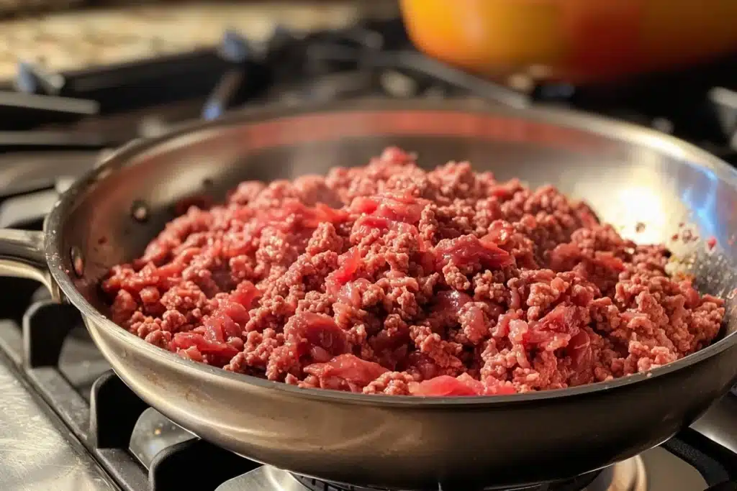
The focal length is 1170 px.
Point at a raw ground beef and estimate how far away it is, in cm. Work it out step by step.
Position in the image: (411, 285)
Edges: (111, 272), (720, 303)
Span in pixels = √((720 − 111)² + (303 − 272)²) = 610 px
Physical span ≈ 24.0 cm
Depth = focal length × physical span ÷ span in pixels = 1170 × 24.0 ÷ 610 = 46.0 cm
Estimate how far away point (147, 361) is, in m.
0.395
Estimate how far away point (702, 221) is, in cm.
53.0
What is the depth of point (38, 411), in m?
0.479
